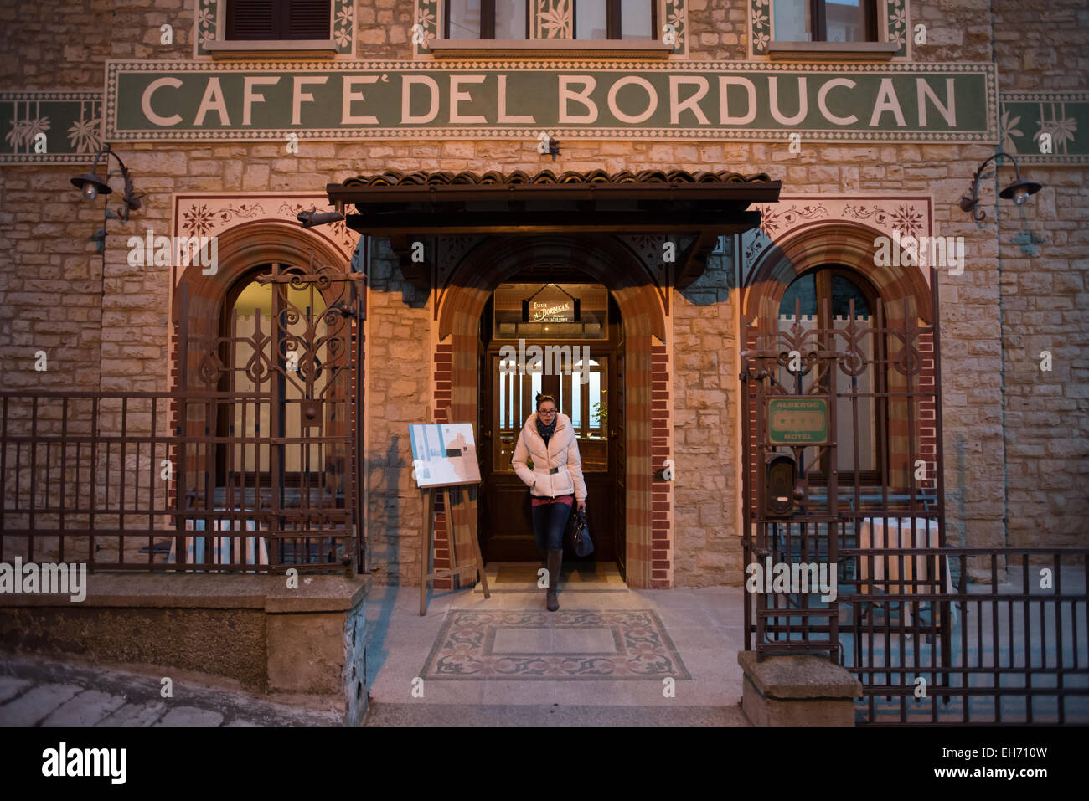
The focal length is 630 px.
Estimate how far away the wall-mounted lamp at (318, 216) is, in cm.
479.7
